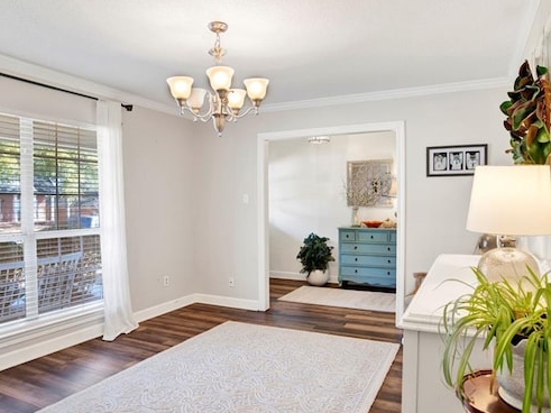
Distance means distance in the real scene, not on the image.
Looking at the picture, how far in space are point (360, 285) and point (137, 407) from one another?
173 inches

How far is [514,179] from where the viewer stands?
4.56 ft

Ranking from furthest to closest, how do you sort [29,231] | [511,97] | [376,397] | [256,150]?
[256,150] > [29,231] > [376,397] > [511,97]

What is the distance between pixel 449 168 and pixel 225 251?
2.83 metres

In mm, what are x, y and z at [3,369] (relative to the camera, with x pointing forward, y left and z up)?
(3265, 2156, -1295)

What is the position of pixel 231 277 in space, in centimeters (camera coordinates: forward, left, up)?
(532, 56, -91)

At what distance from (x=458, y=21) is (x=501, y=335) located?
7.42 ft

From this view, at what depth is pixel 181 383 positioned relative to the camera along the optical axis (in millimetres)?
3025

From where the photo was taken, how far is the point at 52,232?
370cm

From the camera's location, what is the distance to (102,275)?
4.06 metres

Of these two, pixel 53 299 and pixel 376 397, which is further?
pixel 53 299

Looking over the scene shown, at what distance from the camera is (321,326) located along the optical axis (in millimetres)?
4453

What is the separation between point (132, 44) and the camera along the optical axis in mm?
2913

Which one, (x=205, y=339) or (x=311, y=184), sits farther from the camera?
(x=311, y=184)

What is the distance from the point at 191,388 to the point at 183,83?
2094mm

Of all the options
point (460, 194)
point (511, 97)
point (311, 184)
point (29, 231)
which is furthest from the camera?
point (311, 184)

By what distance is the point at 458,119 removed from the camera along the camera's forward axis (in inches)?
165

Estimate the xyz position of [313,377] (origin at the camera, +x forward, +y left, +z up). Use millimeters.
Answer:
(3123, -282, -1272)

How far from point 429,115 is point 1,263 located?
13.7 feet

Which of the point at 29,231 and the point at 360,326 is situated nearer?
the point at 29,231

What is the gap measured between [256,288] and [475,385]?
4.02m

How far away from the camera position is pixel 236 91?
2823 millimetres

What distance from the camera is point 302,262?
6.71m
